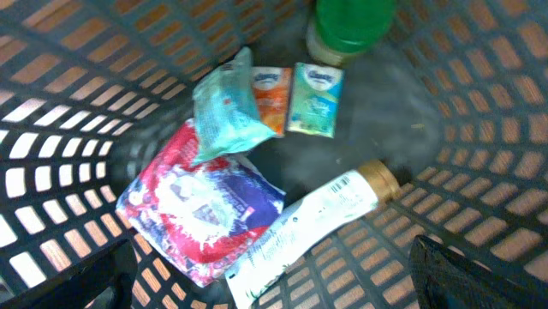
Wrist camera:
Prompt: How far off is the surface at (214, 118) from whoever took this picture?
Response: 24.8 cm

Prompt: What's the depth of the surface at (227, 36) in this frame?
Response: 26.6 cm

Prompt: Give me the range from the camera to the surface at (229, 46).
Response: 28.6 cm

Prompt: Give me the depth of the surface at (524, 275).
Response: 15.3 cm

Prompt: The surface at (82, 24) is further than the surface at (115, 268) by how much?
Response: 7.3 cm

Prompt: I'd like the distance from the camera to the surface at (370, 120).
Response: 32.8 cm

